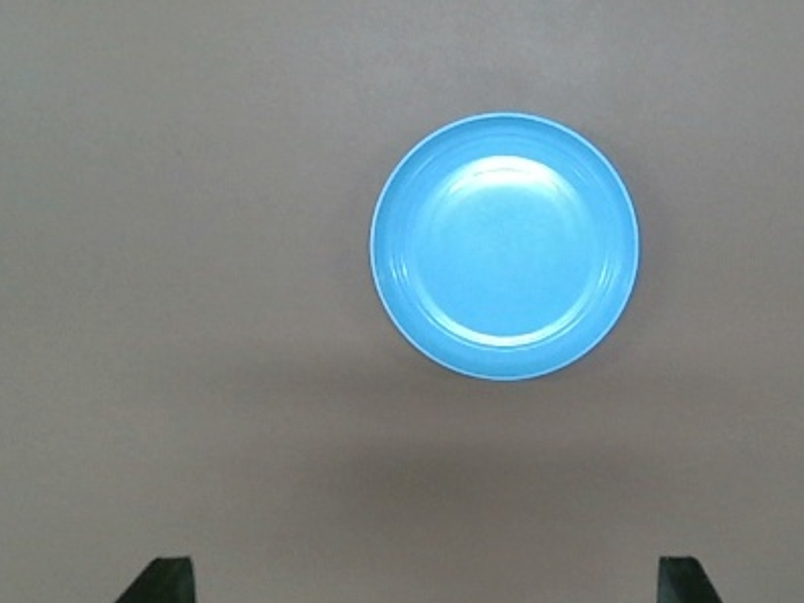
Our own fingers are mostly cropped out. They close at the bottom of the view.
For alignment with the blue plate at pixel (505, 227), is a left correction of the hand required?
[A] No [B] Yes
A
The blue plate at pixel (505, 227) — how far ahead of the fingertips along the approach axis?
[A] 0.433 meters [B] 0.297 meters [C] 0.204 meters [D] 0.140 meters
A
